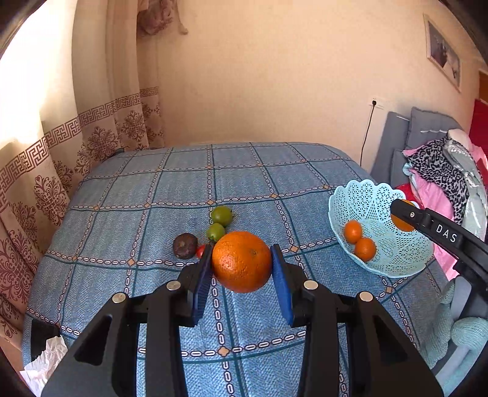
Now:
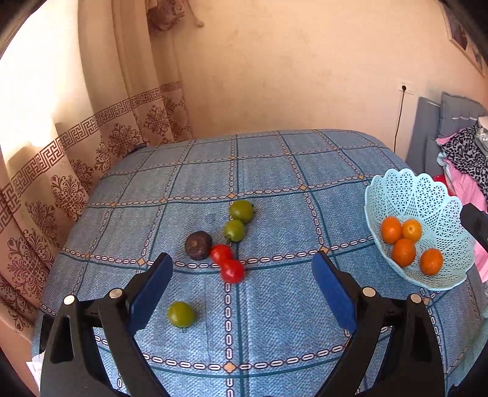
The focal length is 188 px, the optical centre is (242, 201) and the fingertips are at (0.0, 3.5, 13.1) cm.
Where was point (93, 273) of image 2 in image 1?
[82, 275]
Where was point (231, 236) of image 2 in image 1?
[213, 237]
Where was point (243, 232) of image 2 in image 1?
[223, 234]
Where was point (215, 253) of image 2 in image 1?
[200, 252]
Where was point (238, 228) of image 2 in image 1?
[219, 231]
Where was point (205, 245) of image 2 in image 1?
[192, 245]
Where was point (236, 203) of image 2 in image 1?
[217, 209]
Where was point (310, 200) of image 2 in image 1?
[280, 206]
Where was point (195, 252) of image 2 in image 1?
[182, 251]
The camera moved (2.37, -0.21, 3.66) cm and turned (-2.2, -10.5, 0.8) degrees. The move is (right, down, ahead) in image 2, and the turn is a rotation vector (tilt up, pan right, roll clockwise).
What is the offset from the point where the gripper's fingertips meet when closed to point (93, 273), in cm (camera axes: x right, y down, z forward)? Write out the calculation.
Match in image 1: (82, 275)
Lens distortion: too large to triangulate
Depth ≈ 21.3 cm
Right of the camera ≈ -23.8 cm
Down from the camera ≈ 11.4 cm
From the fingertips = (right, down, depth) − fingertips = (-23.8, 11.4, 21.3) − (0.0, 3.5, 13.1) = (-23.8, 7.9, 8.2) cm
Is that point where the fingertips would close? no
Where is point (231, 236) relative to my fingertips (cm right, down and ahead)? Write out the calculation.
Match in image 1: (213, 237)
Lens distortion: small
Corrected for the turn = (213, 237) rotated by (2.2, 10.5, -0.8) degrees = (248, 229)
Disparity in x = 248 − 231 = 17 px
Pixels from centre = 248 − 242 = 6 px
Depth = (focal length × move right − pixels from centre × move ahead) / disparity = (188 × 2.37 − 6 × 3.66) / 17 = (445.56 − 21.96) / 17 = 423.6 / 17 = 24.9 cm
Right of the camera = (x − centre x) × depth / focal length = (231 − 242) × 24.9 / 188 = -1.5 cm
Down from the camera = (y − centre y) × depth / focal length = (236 − 201) × 24.9 / 188 = 4.6 cm
From the fingertips = (right, down, depth) − fingertips = (-1.5, 4.6, 24.9) − (0.0, 3.5, 13.1) = (-1.5, 1.1, 11.8) cm
Is that point where the fingertips would close? no
